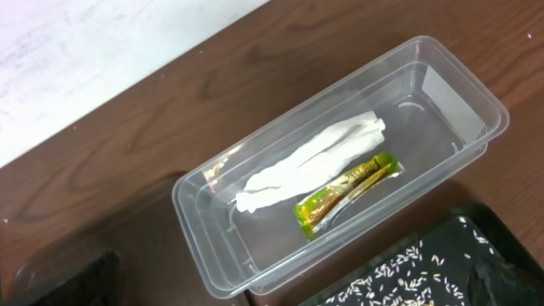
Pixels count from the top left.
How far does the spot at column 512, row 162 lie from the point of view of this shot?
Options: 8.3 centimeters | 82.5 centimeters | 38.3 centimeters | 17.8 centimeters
38.3 centimeters
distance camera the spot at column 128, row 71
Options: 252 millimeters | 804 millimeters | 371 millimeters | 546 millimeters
546 millimeters
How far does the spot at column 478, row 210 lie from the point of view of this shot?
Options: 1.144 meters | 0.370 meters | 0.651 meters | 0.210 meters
0.370 meters
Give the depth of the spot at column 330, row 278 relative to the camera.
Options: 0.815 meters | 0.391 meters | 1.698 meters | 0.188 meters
0.391 meters
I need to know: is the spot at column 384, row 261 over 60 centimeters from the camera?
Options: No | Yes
No
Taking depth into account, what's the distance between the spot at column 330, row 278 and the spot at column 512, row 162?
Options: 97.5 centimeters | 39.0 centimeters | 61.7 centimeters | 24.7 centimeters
24.7 centimeters
